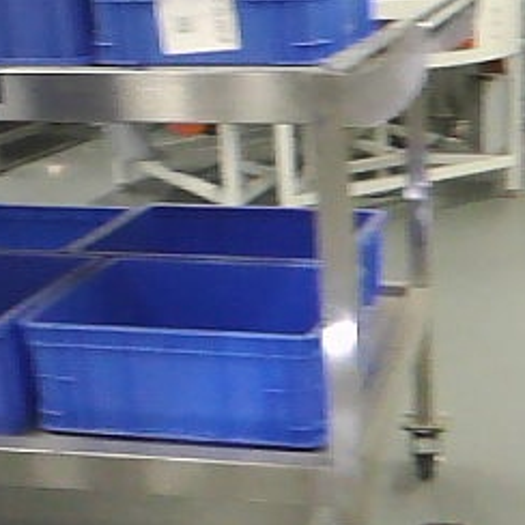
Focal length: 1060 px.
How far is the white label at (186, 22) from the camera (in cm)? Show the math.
True size ≈ 10.9 cm
Endpoints: (157, 25), (238, 19)
Size in pixels = sqrt((238 - 157)^2 + (25 - 19)^2) = 81 px
Distance from the camera = focal length * true size / size in pixels = 1060 * 10.9 / 81 = 142.6 cm
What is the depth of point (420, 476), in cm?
214.1
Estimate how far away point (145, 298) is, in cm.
173.3
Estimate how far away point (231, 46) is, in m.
1.376
